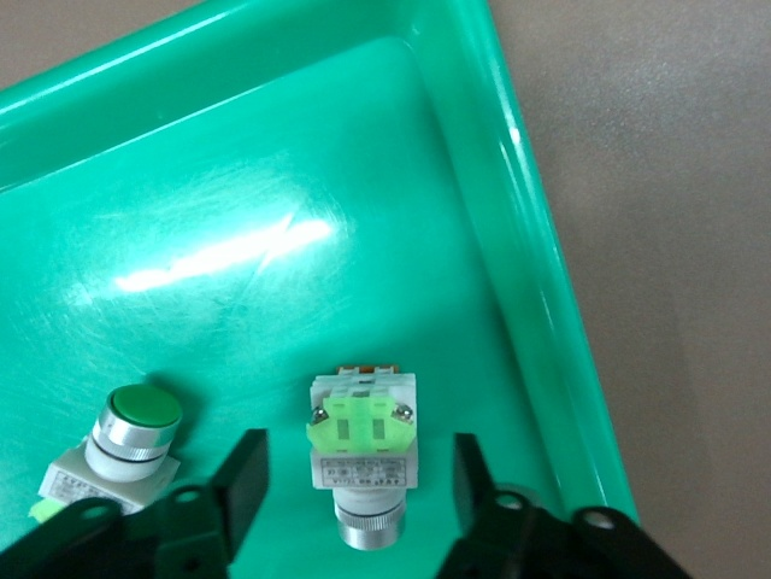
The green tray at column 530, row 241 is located 10 centimetres from the end effector's fingertips.
